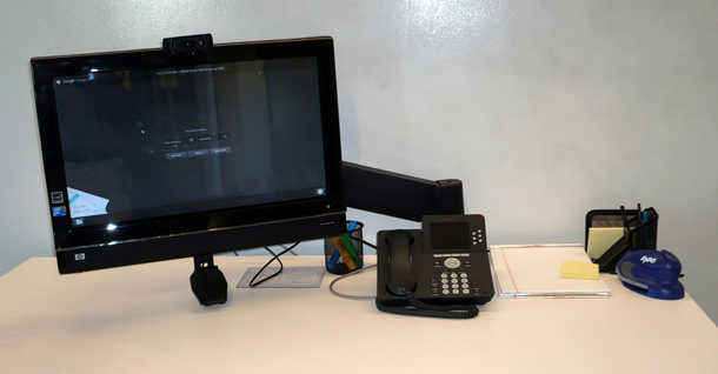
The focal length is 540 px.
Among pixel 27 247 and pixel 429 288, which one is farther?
pixel 27 247

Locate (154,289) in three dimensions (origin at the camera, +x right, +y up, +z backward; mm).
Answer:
(-485, -245, -1291)

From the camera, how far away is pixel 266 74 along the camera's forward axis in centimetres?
114

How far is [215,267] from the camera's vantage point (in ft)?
4.08

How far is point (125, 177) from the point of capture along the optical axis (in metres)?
1.10

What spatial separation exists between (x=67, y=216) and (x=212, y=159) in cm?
30

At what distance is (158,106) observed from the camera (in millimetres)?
1098

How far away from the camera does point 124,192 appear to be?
1.11 m

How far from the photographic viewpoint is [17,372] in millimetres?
949

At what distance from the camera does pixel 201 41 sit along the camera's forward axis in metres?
1.08

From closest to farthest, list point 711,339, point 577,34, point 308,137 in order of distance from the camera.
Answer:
point 711,339, point 308,137, point 577,34

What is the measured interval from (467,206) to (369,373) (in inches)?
29.0

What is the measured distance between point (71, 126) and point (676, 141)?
4.75 feet

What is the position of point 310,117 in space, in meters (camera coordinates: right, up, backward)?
(-0.11, 0.15, -1.18)

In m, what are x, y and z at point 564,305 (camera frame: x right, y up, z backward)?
(0.43, -0.25, -1.13)

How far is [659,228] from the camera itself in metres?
1.49

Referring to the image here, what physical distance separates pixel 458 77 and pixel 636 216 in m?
0.56

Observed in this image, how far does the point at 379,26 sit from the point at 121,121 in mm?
702

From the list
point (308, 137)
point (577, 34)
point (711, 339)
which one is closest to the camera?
point (711, 339)

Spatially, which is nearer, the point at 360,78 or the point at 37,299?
the point at 37,299

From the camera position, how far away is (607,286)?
47.8 inches

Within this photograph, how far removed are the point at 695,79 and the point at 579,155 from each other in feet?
1.11

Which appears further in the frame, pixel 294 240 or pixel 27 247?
pixel 27 247
